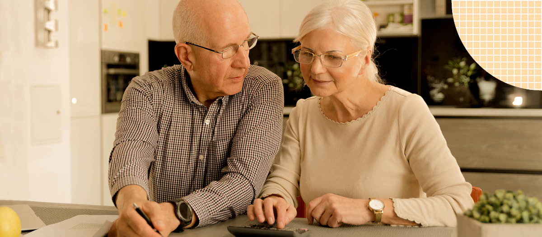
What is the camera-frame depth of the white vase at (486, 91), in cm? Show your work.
Edges: (485, 80), (485, 104)
Actual size across the line of sight ≈ 20.3 cm
Size in the image = 104 − 80 = 24 px
Focal length ≈ 510 px
Depth = focal length × actual size ÷ size in the image = 510 × 20.3 ÷ 24 = 431.4 cm
